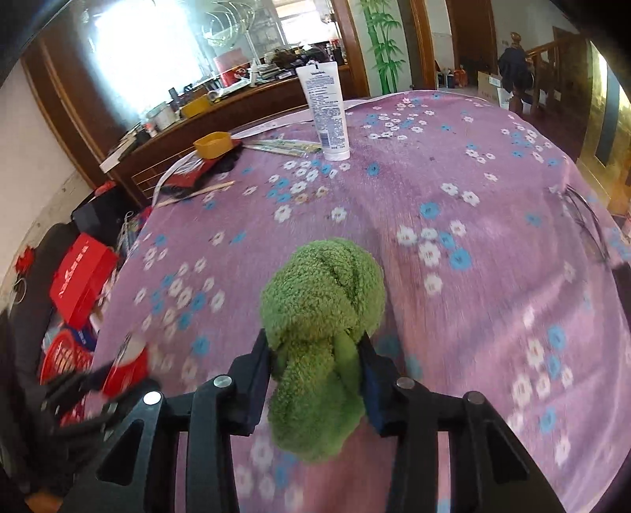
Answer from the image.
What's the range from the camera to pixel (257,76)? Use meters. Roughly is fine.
0.60 meters.
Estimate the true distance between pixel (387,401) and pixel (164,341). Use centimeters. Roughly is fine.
26 centimeters.
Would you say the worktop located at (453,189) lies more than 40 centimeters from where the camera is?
No.
